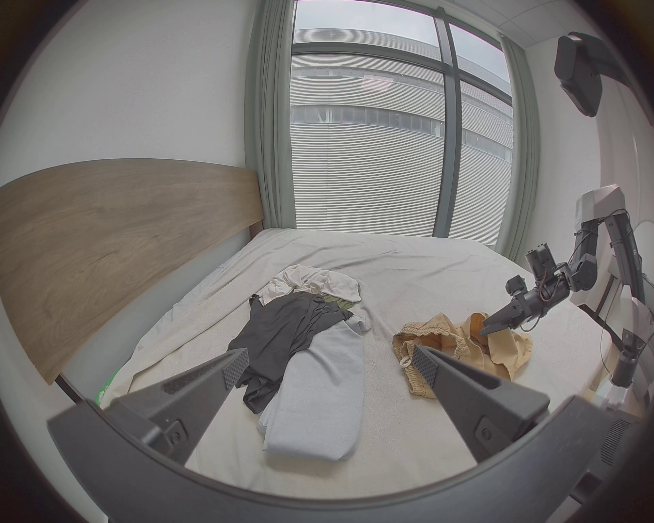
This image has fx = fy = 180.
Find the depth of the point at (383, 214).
148.2 centimetres.

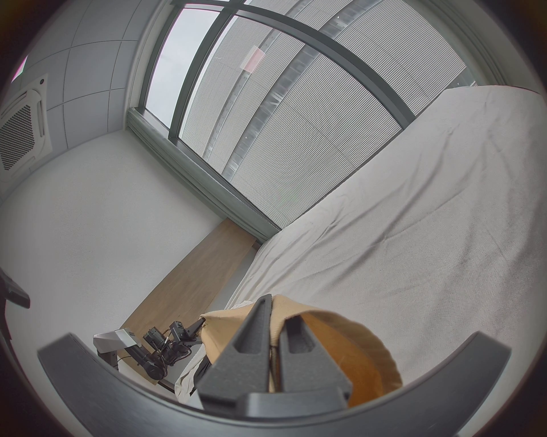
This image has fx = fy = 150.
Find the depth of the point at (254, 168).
126.8 centimetres.

